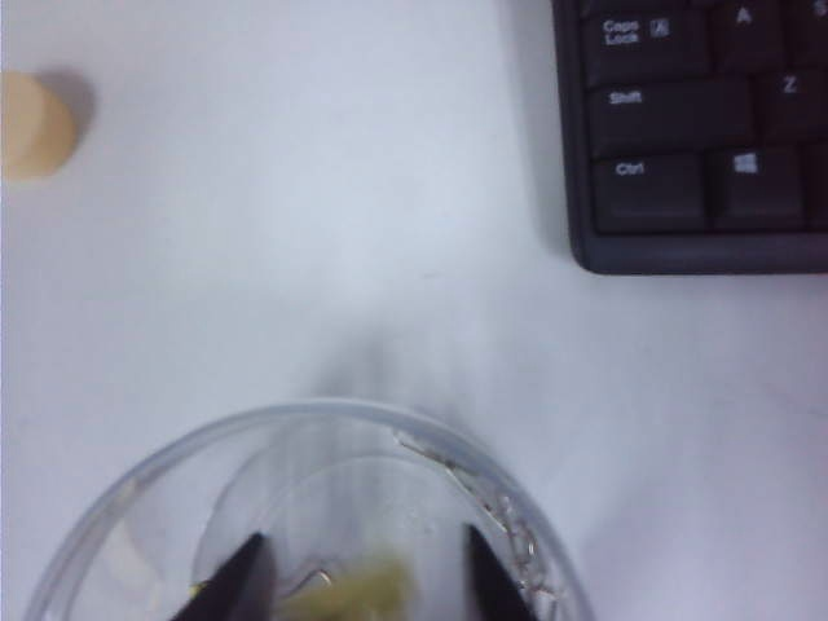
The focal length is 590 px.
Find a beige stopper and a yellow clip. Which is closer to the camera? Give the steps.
Beige stopper: pixel (32, 122), depth ~ 18.5 cm
Yellow clip: pixel (371, 589), depth ~ 15.3 cm
Depths: 15.3 < 18.5
Answer: yellow clip
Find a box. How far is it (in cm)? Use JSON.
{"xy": [115, 498], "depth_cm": 16.6}
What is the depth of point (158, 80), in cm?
18.8
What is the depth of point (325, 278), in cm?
17.2
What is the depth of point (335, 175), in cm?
17.7
